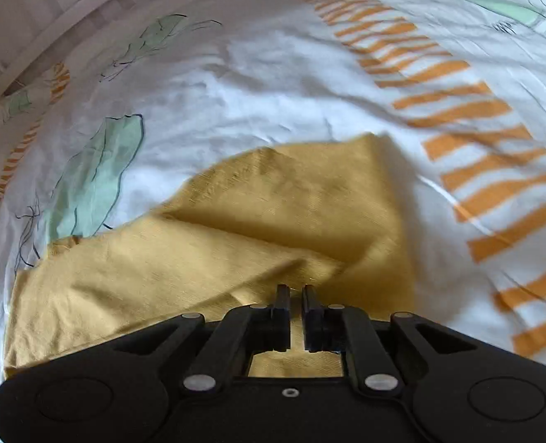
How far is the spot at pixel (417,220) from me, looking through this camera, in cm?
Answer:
17.1 centimetres, roughly.
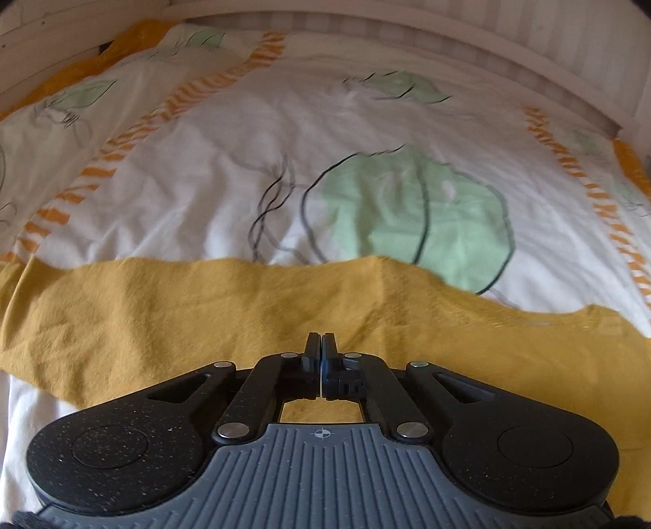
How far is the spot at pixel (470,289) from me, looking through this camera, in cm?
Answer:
24.3 centimetres, roughly.
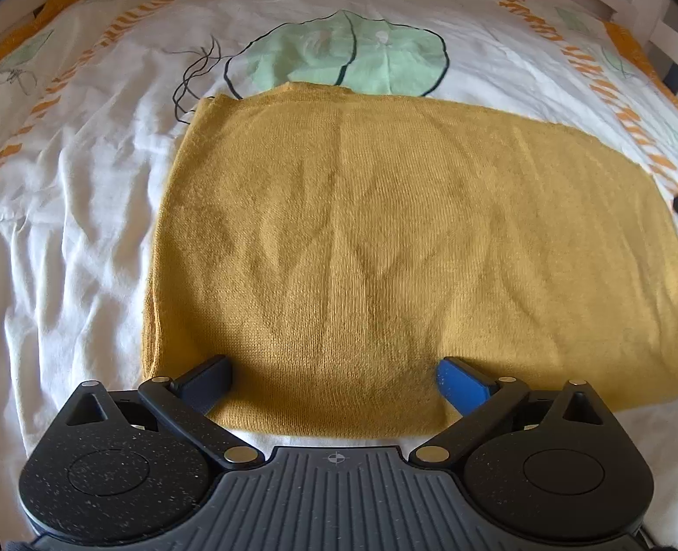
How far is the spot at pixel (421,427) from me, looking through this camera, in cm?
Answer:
13.0 centimetres, roughly.
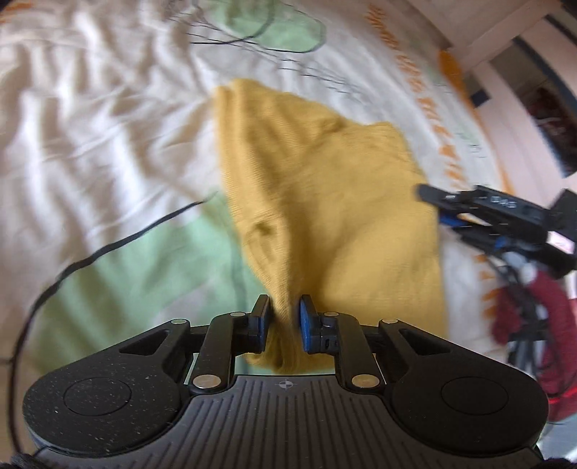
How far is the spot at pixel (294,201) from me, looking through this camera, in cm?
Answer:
15.8 centimetres, roughly.
